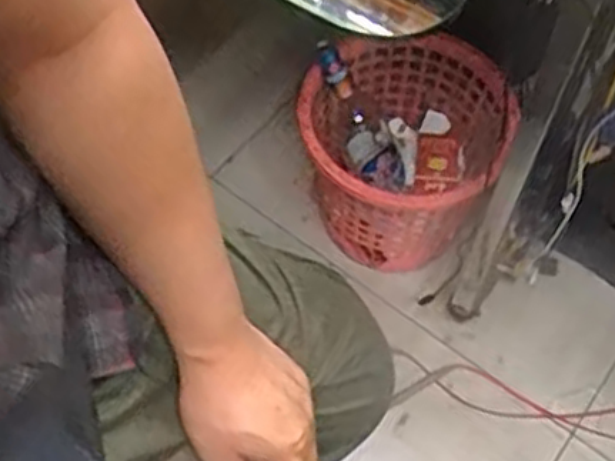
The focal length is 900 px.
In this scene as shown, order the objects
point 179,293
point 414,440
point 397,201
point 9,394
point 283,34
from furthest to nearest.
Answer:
point 283,34
point 414,440
point 397,201
point 179,293
point 9,394

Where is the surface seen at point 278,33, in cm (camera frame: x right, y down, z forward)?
(-4.1, -28.2, 128.1)

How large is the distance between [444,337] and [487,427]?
0.130m

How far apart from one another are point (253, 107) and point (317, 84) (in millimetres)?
235

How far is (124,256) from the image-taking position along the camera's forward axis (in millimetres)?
553

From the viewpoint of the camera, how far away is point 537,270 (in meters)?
1.235

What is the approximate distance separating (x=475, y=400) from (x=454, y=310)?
0.121 meters

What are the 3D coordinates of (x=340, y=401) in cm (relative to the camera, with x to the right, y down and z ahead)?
(2.5, 13.0, 69.8)

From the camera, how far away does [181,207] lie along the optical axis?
1.729 feet

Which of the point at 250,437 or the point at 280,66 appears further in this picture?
the point at 280,66

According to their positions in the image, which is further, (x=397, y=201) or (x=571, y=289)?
(x=571, y=289)

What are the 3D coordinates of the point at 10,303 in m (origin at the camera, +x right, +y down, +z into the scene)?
(-0.142, 0.034, 0.441)

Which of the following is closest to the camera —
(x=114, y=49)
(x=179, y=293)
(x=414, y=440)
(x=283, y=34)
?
(x=114, y=49)

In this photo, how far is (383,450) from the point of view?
116.1 centimetres

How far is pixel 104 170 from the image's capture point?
0.493m

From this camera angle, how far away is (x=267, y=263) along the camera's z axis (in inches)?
27.72

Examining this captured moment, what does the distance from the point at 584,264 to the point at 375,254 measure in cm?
29.1

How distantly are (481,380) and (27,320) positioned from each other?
0.856 m

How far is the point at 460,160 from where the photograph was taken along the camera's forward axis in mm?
1224

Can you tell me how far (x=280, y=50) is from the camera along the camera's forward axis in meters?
1.291

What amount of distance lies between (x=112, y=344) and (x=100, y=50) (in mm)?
192

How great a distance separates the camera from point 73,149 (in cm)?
48.6
